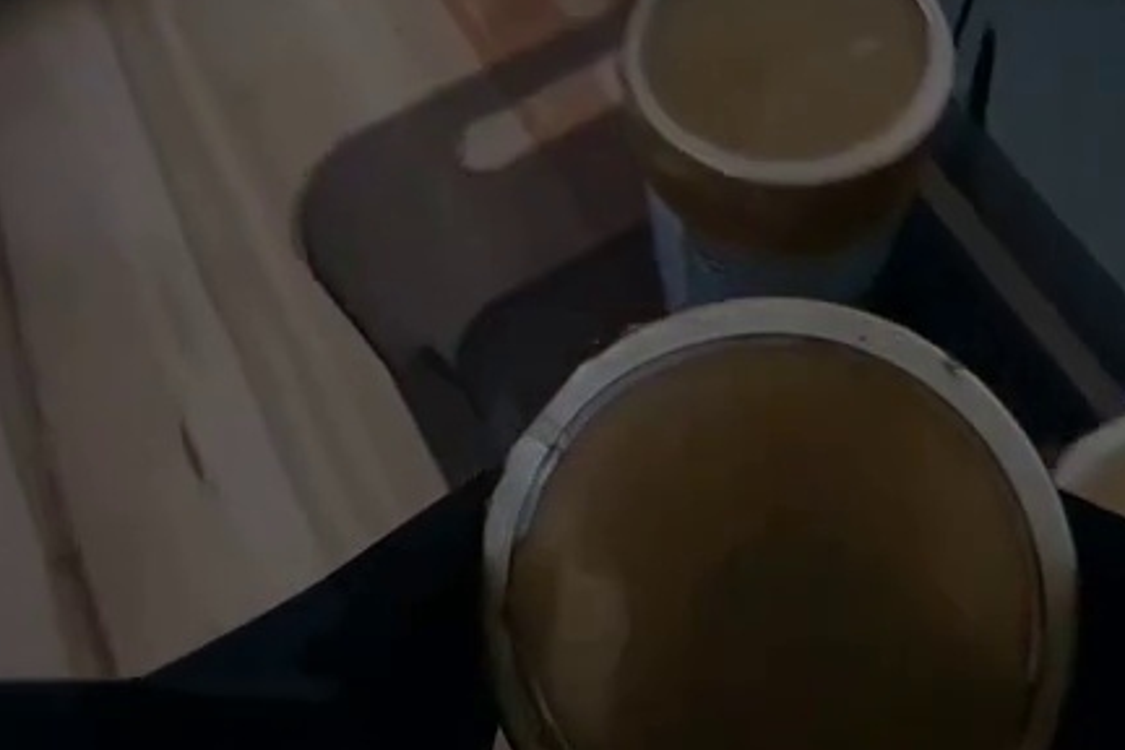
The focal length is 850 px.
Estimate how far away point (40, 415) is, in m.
0.257
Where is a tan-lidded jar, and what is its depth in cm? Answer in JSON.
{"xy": [782, 558], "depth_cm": 8.1}
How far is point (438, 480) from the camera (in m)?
0.245
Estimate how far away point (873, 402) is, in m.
0.082
